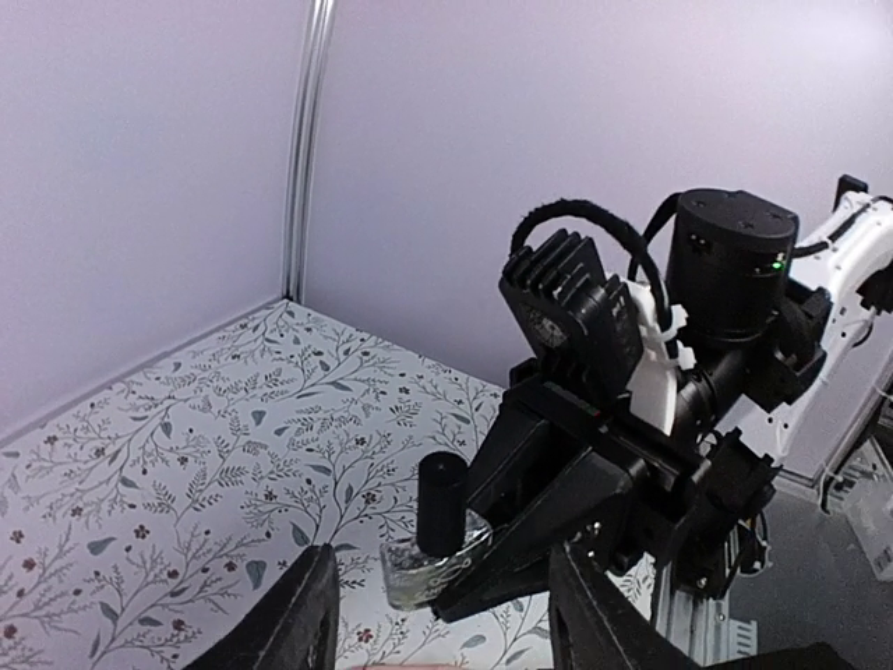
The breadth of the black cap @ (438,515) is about 1.4 centimetres.
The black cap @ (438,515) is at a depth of 13.3 centimetres.
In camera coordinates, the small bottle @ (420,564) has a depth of 14.3 centimetres.
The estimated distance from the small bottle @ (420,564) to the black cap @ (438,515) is 2.5 centimetres.
